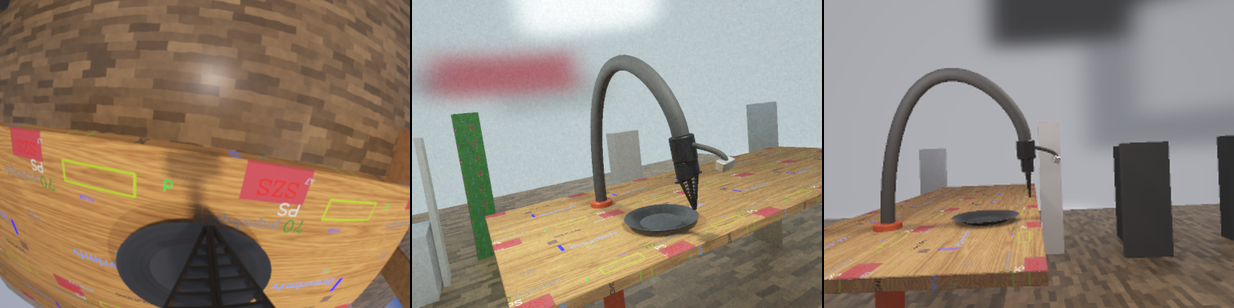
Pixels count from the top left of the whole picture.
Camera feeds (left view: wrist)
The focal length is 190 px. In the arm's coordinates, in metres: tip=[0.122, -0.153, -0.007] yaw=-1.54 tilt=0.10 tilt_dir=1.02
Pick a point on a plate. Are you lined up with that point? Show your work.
Plate: at (167, 255)
Spot straight below the gripper: (209, 183)
Error right in the image ≈ -0.058 m
Error up in the image ≈ -0.113 m
Image right, in the arm's axes = (cos(yaw), sin(yaw)) = (cos(-1.54), sin(-1.54)) = (0.031, -1.000)
Image up, in the arm's axes = (-sin(yaw), cos(yaw)) = (1.000, 0.031)
Move = error right · image right + error up · image up = -0.058 · (0.031, -1.000) + (-0.113) · (1.000, 0.031) = (-0.115, 0.054) m
Target = tip + move = (0.122, -0.153) + (-0.115, 0.054) = (0.007, -0.099) m
Length of the move = √((-0.115)² + 0.054²) = 0.127 m
Lined up (within 0.02 m)? 0.127 ≥ 0.02, so no
